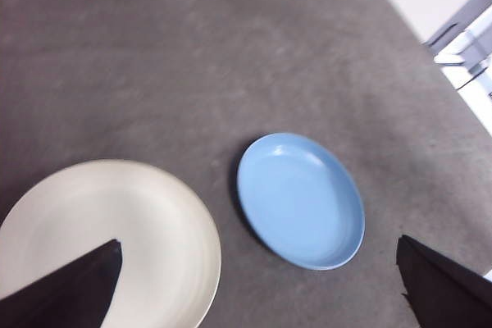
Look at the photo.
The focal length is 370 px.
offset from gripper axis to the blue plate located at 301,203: Right by 54 mm and down by 168 mm
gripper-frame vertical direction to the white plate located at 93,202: Down
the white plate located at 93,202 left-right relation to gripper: Left
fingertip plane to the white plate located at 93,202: 244 mm
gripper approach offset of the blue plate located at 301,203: 356 mm
